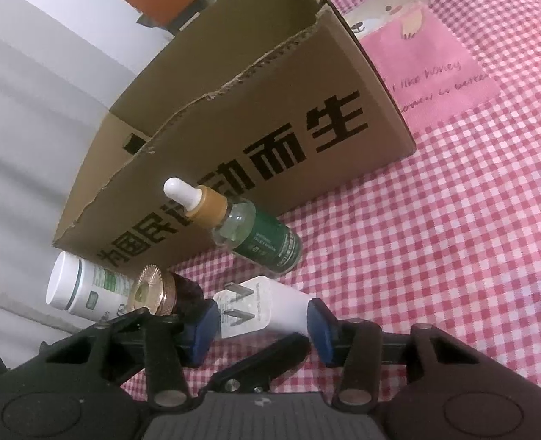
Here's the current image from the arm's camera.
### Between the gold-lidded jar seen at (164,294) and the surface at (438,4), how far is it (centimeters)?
34.1 cm.

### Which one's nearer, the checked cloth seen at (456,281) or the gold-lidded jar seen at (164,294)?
The checked cloth.

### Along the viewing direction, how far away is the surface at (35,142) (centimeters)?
97.1 cm.

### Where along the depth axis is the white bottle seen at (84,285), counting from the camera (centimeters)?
22.4 cm.

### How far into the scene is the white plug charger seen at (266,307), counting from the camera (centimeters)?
13.0 cm.

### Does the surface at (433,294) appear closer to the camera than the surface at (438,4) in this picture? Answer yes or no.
Yes.

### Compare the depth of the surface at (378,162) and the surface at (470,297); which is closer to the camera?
The surface at (470,297).

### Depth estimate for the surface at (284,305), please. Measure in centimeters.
13.4 cm.

